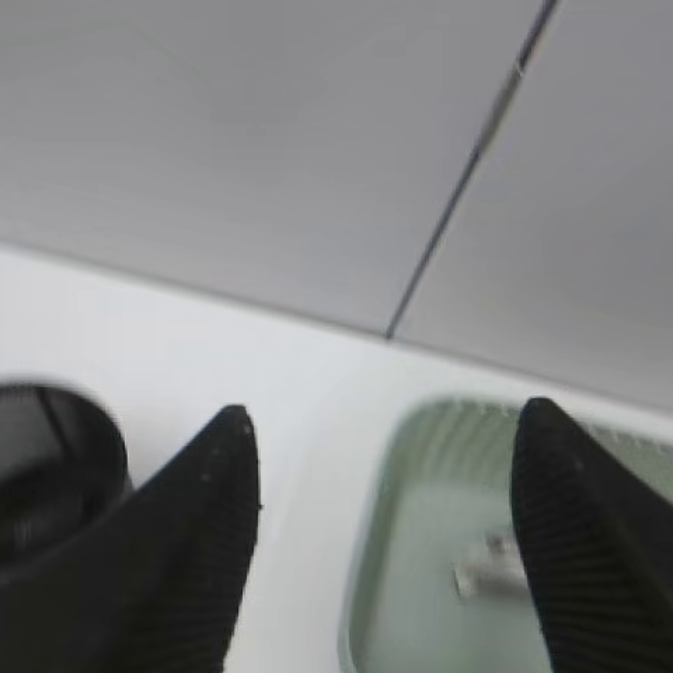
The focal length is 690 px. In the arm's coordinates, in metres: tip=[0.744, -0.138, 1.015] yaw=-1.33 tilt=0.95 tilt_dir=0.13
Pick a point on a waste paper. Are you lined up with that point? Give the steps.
Waste paper: pixel (492, 568)
Spot straight below the gripper: (302, 611)
Offset right in the picture ~ 0.091 m
Offset up in the picture ~ 0.019 m
Picture right, in the arm's axes = (cos(yaw), sin(yaw)) = (cos(-1.33), sin(-1.33)) = (0.238, -0.971)
Picture up, in the arm's axes = (-sin(yaw), cos(yaw)) = (0.971, 0.238)
Move = offset right * picture right + offset up * picture up = 0.091 * (0.238, -0.971) + 0.019 * (0.971, 0.238) = (0.040, -0.084) m
New position = tip + move = (0.744, -0.138) + (0.040, -0.084) = (0.784, -0.222) m
Distance to move = sqrt(0.040**2 + (-0.084)**2) = 0.093 m
Lined up (within 0.02 m)? 0.093 >= 0.02, so no
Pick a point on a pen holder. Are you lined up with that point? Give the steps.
Pen holder: pixel (27, 470)
Spot straight below the gripper: (302, 611)
Offset right in the picture ~ -0.124 m
Offset up in the picture ~ 0.055 m
Picture right, in the arm's axes = (cos(yaw), sin(yaw)) = (cos(-1.33), sin(-1.33)) = (0.238, -0.971)
Picture up, in the arm's axes = (-sin(yaw), cos(yaw)) = (0.971, 0.238)
Move = offset right * picture right + offset up * picture up = -0.124 * (0.238, -0.971) + 0.055 * (0.971, 0.238) = (0.024, 0.133) m
New position = tip + move = (0.744, -0.138) + (0.024, 0.133) = (0.768, -0.005) m
Distance to move = sqrt(0.024**2 + 0.133**2) = 0.135 m
Lined up (within 0.02 m)? 0.135 >= 0.02, so no
